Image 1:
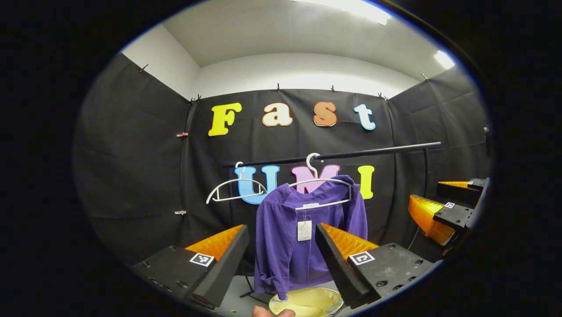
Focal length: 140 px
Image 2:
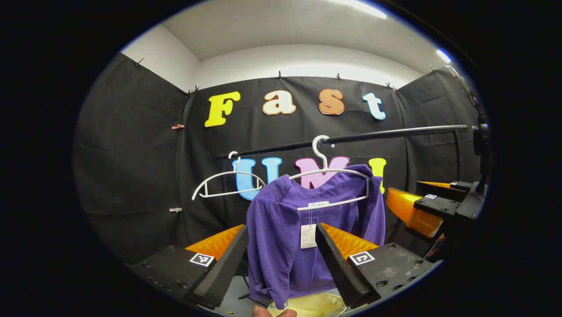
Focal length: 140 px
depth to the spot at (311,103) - 939 mm
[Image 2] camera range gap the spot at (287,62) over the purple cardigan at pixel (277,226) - 875 mm
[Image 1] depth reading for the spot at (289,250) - 372 mm
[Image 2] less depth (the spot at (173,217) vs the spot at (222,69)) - The spot at (173,217)
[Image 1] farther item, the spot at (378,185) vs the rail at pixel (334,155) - The spot at (378,185)
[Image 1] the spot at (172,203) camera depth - 794 mm
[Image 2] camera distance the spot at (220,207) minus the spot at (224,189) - 226 mm
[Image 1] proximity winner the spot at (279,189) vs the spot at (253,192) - The spot at (279,189)
